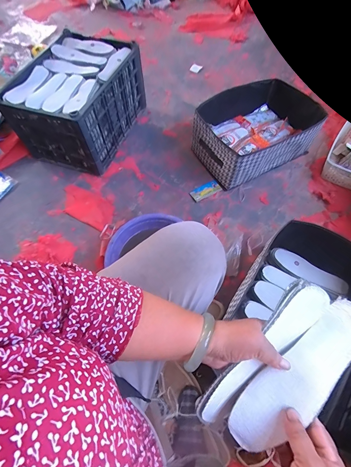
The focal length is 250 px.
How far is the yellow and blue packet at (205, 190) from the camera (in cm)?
99.7
